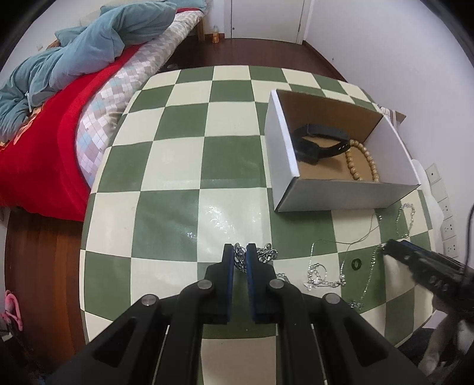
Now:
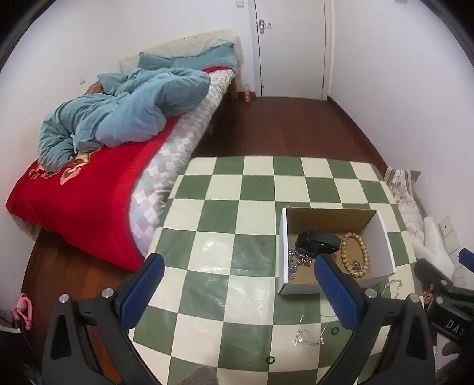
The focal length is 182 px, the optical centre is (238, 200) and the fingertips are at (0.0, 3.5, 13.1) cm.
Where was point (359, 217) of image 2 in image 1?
[363, 118]
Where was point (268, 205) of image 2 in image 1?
[247, 105]
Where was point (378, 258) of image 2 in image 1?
[393, 168]
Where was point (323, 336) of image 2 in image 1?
[344, 273]
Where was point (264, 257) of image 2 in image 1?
[248, 161]
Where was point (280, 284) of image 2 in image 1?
[277, 194]
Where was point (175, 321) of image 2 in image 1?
[129, 270]
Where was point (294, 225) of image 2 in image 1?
[289, 110]
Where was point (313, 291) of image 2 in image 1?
[324, 205]
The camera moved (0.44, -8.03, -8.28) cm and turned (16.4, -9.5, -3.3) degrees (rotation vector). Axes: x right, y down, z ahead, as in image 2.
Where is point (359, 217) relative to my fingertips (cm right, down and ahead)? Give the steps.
Match in image 1: (363, 118)
Lens distortion: too large to triangulate
Depth ≈ 27.2 cm
Right of the camera ≈ 21.6 cm
Down from the camera ≈ 2.9 cm
From the fingertips = (right, down, depth) - fingertips = (21.6, 2.9, 27.2) - (0.0, 3.5, 13.1) = (21.6, -0.6, 14.1) cm
Would closing now pinch that exact spot? no
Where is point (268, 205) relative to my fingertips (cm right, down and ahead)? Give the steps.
Match in image 1: (247, 105)
Lens distortion: too large to triangulate
Depth ≈ 37.2 cm
Right of the camera ≈ 6.2 cm
Down from the camera ≈ 0.8 cm
From the fingertips = (right, down, depth) - fingertips = (6.2, 0.8, 37.2) - (0.0, 3.5, 13.1) = (6.2, -2.7, 24.1) cm
Would closing now pinch that exact spot? no
